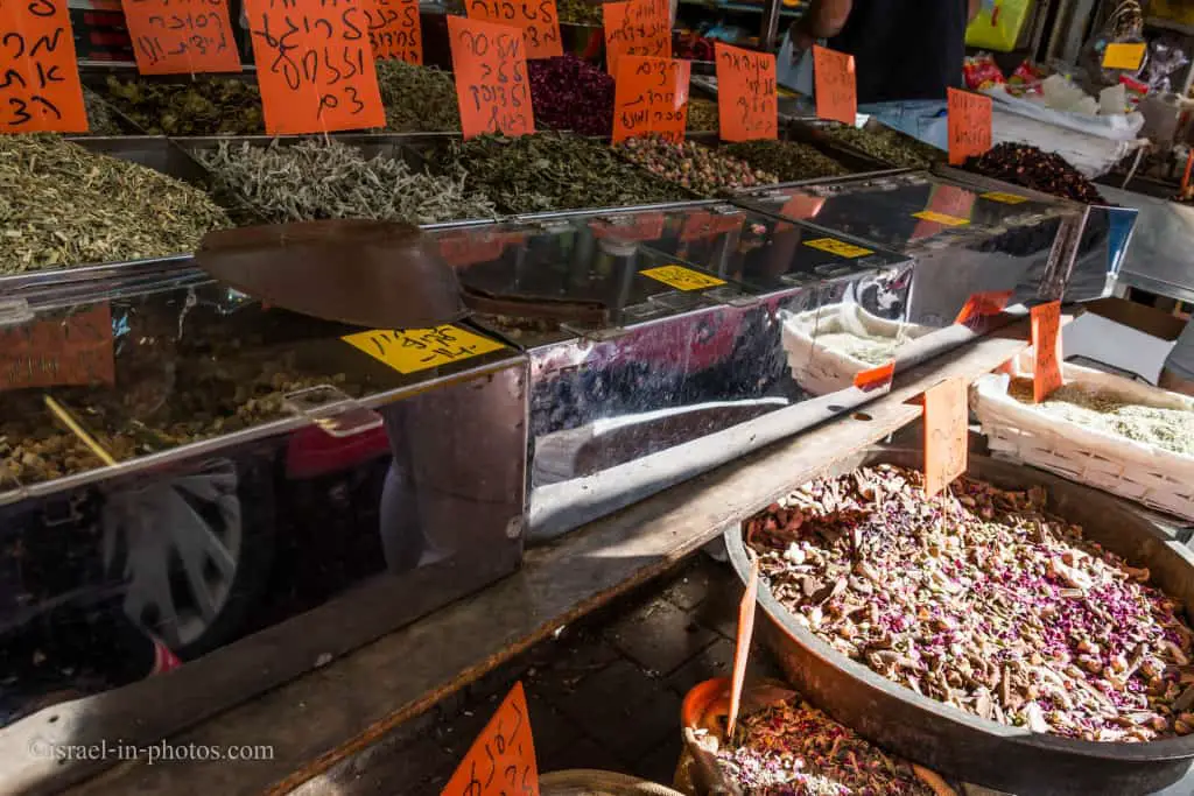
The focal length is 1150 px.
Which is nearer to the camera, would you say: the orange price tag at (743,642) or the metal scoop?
the metal scoop
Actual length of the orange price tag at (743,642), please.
approx. 18.3 centimetres
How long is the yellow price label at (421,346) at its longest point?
approx. 13.0 centimetres
